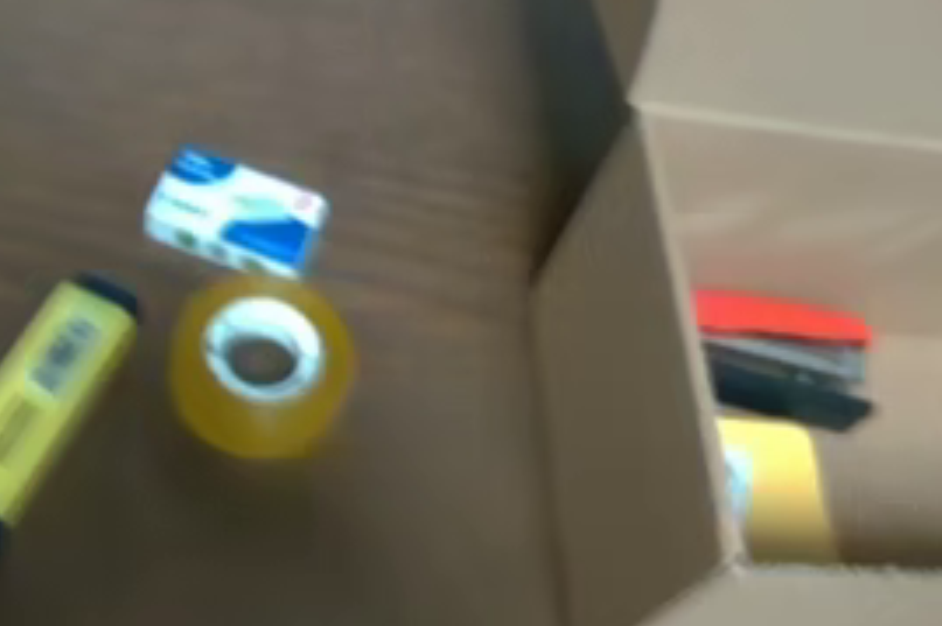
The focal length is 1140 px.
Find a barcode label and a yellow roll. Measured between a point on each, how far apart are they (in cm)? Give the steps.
Barcode label: pixel (75, 333), depth ≈ 34.1 cm
Yellow roll: pixel (264, 344), depth ≈ 36.4 cm
Gap across the image ≈ 5.5 cm
Depth gap = 36.4 - 34.1 = 2.3 cm
Total distance = sqrt(gap across the image^2 + depth gap^2) = sqrt(5.5^2 + 2.3^2) = 6.0 cm
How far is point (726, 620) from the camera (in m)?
0.286
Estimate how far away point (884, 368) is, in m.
0.415
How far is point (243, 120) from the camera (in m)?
0.414
